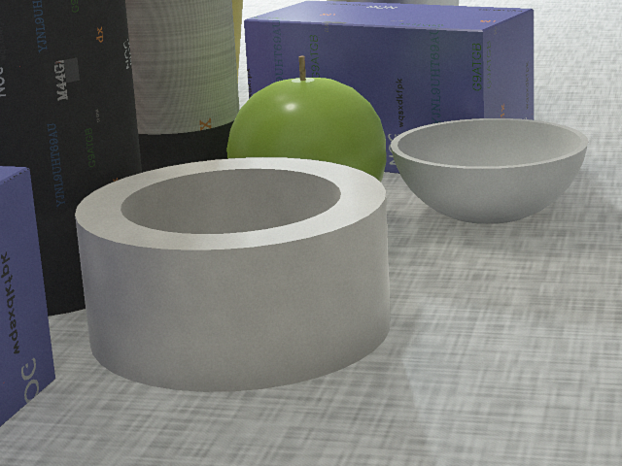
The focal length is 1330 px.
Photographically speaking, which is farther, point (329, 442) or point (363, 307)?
point (363, 307)

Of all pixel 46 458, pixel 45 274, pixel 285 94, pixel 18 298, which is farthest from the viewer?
pixel 285 94

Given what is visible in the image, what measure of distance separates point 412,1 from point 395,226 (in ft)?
0.691

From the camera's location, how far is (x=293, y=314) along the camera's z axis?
420 millimetres

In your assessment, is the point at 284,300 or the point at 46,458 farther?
the point at 284,300

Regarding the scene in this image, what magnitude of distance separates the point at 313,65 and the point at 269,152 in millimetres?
123

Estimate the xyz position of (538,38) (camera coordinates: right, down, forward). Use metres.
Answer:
(0.166, -0.142, 0.969)

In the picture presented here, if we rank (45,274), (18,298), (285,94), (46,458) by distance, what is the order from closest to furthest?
(46,458) → (18,298) → (45,274) → (285,94)

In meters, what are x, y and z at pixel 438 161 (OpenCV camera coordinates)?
(0.058, -0.033, 0.609)

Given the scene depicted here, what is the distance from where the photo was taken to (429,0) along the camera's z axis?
2.443 ft

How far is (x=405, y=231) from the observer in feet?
1.860

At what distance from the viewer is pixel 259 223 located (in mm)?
502

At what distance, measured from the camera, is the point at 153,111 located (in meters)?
0.584

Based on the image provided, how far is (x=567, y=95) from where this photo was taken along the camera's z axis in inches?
31.14

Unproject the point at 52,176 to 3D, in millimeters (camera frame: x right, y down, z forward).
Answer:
(-93, -20, 478)

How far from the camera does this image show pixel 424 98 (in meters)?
0.631

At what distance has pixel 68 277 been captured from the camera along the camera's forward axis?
0.491 meters

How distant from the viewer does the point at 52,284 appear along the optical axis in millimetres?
490

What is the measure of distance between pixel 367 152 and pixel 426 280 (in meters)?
0.070

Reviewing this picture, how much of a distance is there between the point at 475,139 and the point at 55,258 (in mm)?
219

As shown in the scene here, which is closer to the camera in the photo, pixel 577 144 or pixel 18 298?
pixel 18 298

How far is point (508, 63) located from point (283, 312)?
0.862 ft

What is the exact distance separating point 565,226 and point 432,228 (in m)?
0.056
